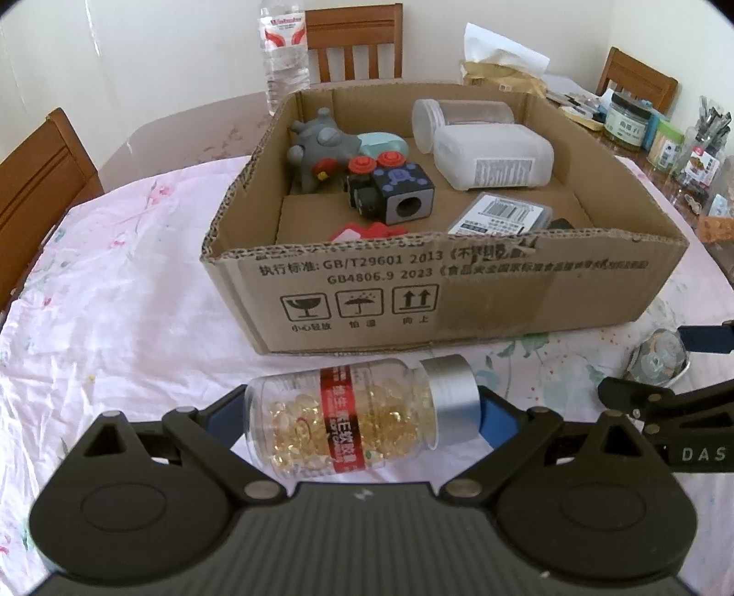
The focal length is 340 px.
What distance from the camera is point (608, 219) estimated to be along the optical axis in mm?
198

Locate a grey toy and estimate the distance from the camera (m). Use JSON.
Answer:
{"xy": [321, 147], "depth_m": 0.226}

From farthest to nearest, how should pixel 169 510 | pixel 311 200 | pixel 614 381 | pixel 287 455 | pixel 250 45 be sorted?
1. pixel 250 45
2. pixel 311 200
3. pixel 614 381
4. pixel 287 455
5. pixel 169 510

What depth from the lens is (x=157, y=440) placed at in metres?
0.08

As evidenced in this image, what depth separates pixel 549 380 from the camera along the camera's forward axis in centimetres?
16.6

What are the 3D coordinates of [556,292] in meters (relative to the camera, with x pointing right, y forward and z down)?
(0.093, 0.147, -0.007)

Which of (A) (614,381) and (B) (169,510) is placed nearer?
(B) (169,510)

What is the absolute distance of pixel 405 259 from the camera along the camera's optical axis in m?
0.13

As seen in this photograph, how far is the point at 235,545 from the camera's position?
4.2cm

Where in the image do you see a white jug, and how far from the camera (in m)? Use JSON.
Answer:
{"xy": [495, 155], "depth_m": 0.215}

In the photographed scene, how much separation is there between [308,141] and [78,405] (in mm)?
245

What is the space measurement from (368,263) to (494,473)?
88 millimetres

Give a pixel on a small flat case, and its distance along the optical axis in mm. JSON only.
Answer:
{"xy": [499, 215], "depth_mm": 198}

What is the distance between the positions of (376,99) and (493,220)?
18.6cm

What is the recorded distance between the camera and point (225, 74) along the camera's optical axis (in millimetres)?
930

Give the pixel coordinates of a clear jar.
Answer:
(458, 116)

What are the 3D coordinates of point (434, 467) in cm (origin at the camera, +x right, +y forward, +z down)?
(3.3, 14.3, 7.4)

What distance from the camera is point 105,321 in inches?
7.78

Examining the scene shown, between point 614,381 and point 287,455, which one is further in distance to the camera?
point 614,381

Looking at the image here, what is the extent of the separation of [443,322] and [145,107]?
1.41 m

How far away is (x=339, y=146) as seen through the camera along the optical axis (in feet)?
0.75

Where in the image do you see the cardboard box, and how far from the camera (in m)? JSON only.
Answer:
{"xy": [458, 294], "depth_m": 0.145}

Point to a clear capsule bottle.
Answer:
(362, 415)
